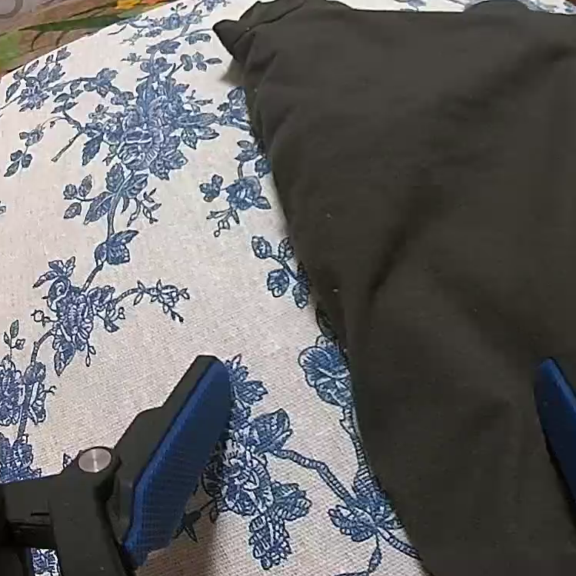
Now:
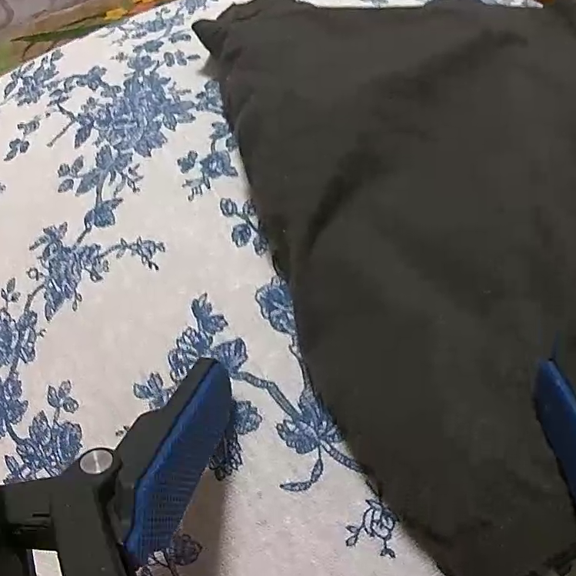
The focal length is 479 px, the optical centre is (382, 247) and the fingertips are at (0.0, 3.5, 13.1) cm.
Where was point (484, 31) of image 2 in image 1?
[533, 43]
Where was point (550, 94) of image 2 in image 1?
out of view
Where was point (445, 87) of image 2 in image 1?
[502, 109]
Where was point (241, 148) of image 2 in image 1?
[275, 175]
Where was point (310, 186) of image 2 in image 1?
[356, 225]
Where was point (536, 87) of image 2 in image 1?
out of view
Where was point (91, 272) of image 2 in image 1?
[105, 320]
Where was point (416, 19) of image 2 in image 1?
[458, 25]
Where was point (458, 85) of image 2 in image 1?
[515, 107]
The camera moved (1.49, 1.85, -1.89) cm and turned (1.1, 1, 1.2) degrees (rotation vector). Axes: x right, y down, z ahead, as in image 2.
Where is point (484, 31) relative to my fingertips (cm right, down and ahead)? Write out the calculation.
In image 1: (533, 43)
Lens distortion: too large to triangulate
Depth ≈ 22.7 cm
Right of the camera ≈ 5.3 cm
Down from the camera ≈ -11.2 cm
Offset = (right, down, depth) - fingertips = (5.3, -11.2, 22.7) - (0.0, 3.5, 13.1) = (5.3, -14.7, 9.6) cm
Between the fingers? no
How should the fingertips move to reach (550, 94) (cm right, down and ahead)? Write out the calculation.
In image 1: out of view, so can't triangulate
Depth ≈ 20.4 cm
Right of the camera ≈ 7.8 cm
Down from the camera ≈ -7.1 cm
Offset = (right, down, depth) - fingertips = (7.8, -7.1, 20.4) - (0.0, 3.5, 13.1) = (7.8, -10.6, 7.3) cm
Between the fingers? no
